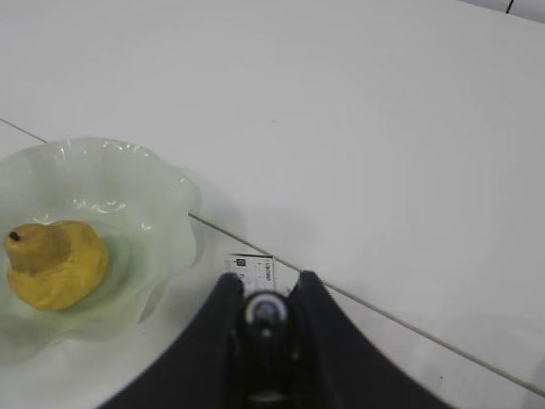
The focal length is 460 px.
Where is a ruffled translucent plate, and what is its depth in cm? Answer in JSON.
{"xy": [109, 184], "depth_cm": 46.0}
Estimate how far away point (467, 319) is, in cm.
39.8
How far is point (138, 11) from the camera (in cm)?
71.8
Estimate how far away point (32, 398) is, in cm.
34.9
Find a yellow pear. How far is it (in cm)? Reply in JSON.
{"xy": [58, 259], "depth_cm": 35.8}
